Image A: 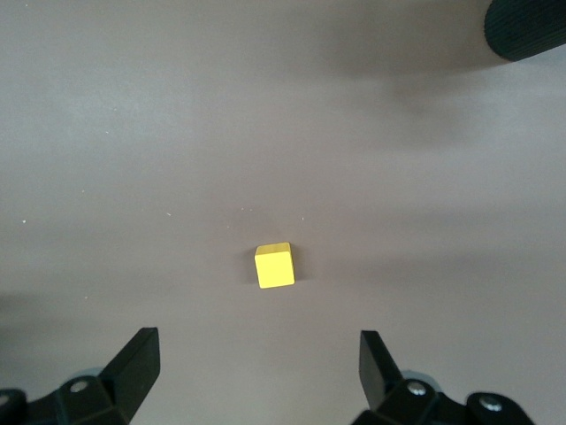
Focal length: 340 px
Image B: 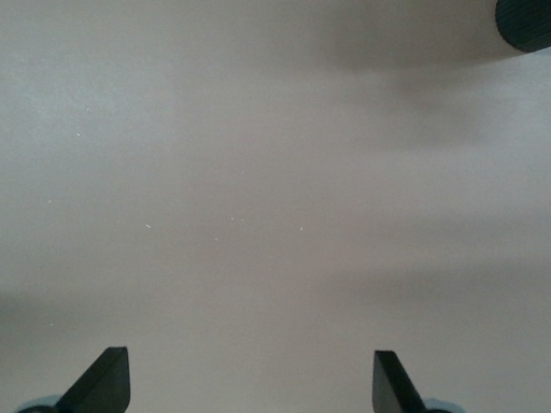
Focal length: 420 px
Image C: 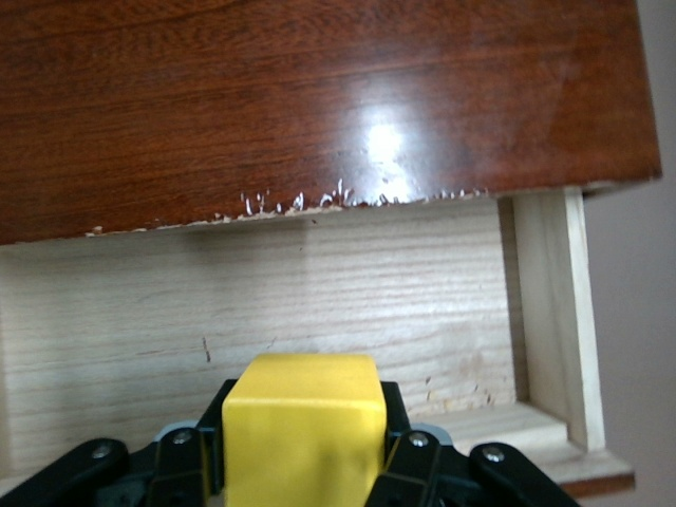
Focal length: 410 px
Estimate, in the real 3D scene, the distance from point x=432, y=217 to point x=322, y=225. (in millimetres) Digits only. 67
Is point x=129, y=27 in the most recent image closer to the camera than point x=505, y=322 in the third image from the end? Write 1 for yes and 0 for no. 1
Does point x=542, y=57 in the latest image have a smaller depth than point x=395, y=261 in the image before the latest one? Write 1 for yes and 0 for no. 1
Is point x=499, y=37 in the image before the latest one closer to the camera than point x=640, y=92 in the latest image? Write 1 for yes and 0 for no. 0
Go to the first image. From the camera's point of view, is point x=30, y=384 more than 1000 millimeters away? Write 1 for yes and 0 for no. 0
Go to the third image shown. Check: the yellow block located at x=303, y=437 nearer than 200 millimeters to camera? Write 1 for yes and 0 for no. 1
